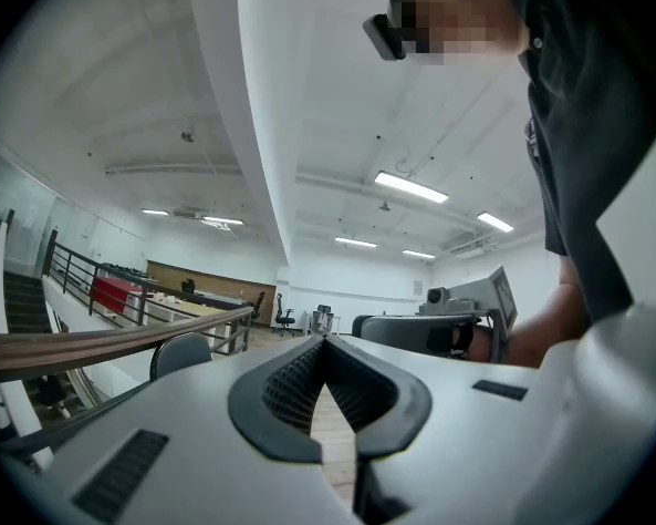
Which one is less deep in the scene, the spot at column 205, row 232 or the spot at column 311, row 132? The spot at column 311, row 132.
Work out how far the spot at column 178, row 219 is from the spot at column 448, row 143. (in feet) 26.2 feet.
Could you estimate how far the spot at column 312, row 176 is from the camera? (in feet) 9.9 feet.
What distance is the spot at column 448, row 143 from the camera at? (in feet) 6.6 feet.
I'd like to know the distance between the spot at column 311, row 132 and the spot at column 205, row 232. (in feet) 16.6 feet.
